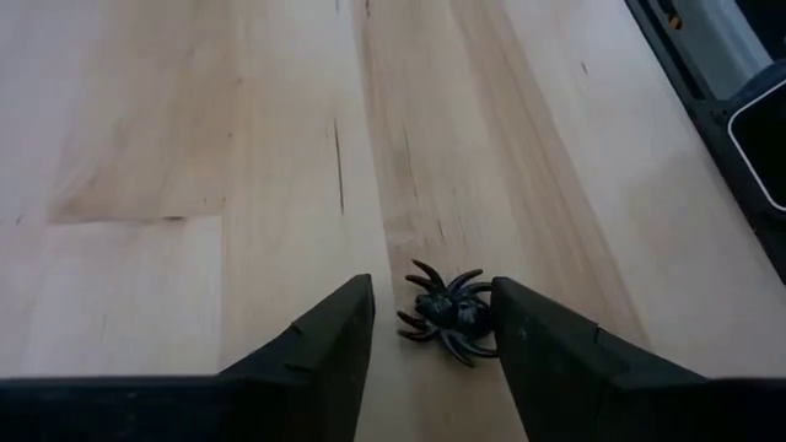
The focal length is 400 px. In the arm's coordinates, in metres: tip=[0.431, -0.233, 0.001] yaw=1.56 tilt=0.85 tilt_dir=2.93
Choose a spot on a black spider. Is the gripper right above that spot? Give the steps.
Black spider: pixel (448, 316)
Spot straight below the gripper: (430, 296)
Gap right in the picture ≈ 0.005 m
Gap up in the picture ≈ -0.006 m
Picture right, in the arm's axes = (cos(yaw), sin(yaw)) = (cos(1.56), sin(1.56)) = (0.011, 1.000)
Picture up, in the arm's axes = (-sin(yaw), cos(yaw)) = (-1.000, 0.011)
Move = gap right × picture right + gap up × picture up = 0.005 × (0.011, 1.000) + (-0.006) × (-1.000, 0.011) = (0.006, 0.005) m
Goal = tip + move = (0.431, -0.233) + (0.006, 0.005) = (0.437, -0.228) m
Length of the move = √(0.006² + 0.005²) = 0.008 m
Lined up (within 0.02 m)? 0.008 < 0.02, so yes
